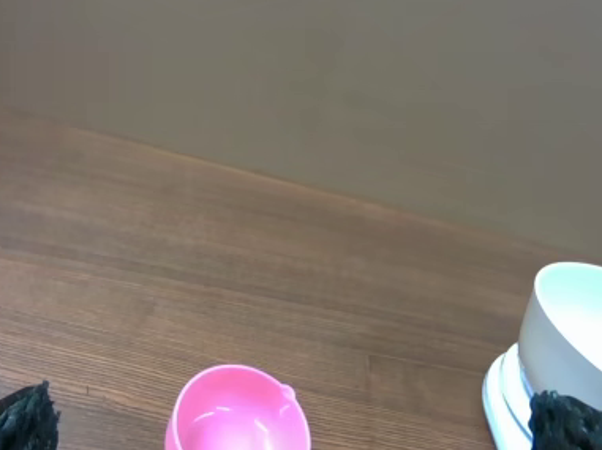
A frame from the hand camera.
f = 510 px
Question: How far apart are the fingertips and the pink plastic scoop located at column 236, row 438?
Options: 329 mm | 206 mm | 129 mm
Answer: 206 mm

Question: What lateral offset separates the scale located at column 506, row 387 from the gripper's fingertips?
Options: 134 mm to the left | 134 mm to the right
Answer: 134 mm to the right

